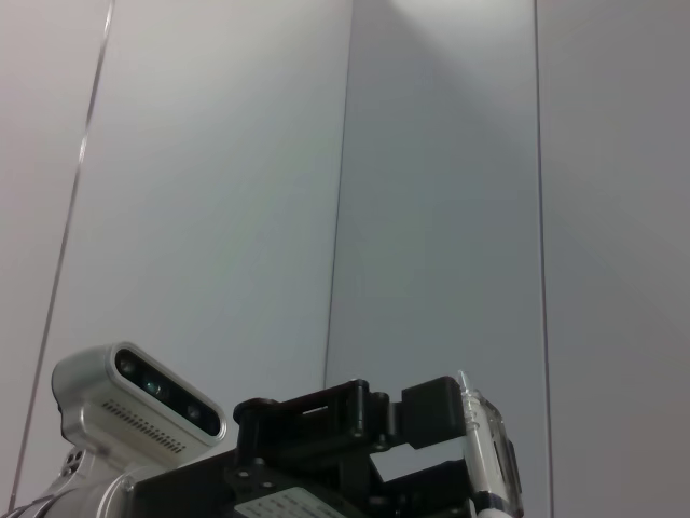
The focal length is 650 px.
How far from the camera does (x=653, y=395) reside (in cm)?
50.0

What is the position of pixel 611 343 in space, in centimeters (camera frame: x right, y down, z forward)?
(21.3, 6.8, 54.1)

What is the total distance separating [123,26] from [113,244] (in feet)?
0.940

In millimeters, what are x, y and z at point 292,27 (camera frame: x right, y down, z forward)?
(-92, -361, 1018)

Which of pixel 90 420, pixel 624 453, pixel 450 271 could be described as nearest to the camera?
pixel 90 420

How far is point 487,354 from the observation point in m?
0.658

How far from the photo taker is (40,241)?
0.737 meters

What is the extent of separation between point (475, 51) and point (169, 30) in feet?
1.339

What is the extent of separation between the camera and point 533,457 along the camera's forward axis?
1.908ft

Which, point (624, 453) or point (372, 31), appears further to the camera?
point (372, 31)

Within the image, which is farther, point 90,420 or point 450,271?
point 450,271

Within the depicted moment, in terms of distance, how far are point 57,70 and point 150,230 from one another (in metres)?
0.214

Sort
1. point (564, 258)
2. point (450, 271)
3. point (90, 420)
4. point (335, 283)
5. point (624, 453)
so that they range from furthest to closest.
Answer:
point (335, 283) → point (450, 271) → point (564, 258) → point (624, 453) → point (90, 420)

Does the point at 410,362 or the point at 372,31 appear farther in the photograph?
the point at 372,31

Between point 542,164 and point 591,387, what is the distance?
0.228 meters

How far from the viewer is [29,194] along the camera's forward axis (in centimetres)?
74.1

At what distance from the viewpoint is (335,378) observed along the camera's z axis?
2.935 feet

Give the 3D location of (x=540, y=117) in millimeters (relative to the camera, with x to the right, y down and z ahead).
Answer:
(193, -147, 672)

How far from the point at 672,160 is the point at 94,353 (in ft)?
1.582

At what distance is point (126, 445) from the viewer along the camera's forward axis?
220 millimetres

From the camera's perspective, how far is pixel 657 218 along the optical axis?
53.3 centimetres

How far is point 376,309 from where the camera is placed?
33.34 inches

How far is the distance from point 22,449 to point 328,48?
0.721m
